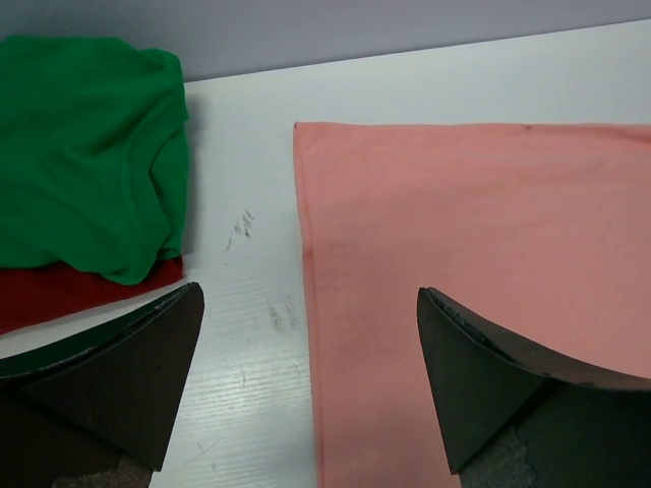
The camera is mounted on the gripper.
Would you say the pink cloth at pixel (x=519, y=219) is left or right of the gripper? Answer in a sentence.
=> Relative to the end effector, the pink cloth at pixel (x=519, y=219) falls on the right.
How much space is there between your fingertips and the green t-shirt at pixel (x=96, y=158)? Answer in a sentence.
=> Measured at the fingertips, my distance to the green t-shirt at pixel (x=96, y=158) is 0.230 meters.
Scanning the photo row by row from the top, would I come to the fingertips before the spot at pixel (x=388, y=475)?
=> Yes.
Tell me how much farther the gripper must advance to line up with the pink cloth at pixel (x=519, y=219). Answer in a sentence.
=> In the pointing direction, the distance still to close between the jaws and the pink cloth at pixel (x=519, y=219) is 0.167 meters.
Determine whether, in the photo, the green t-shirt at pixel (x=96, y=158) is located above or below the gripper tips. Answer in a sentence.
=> In the photo, the green t-shirt at pixel (x=96, y=158) is above the gripper tips.
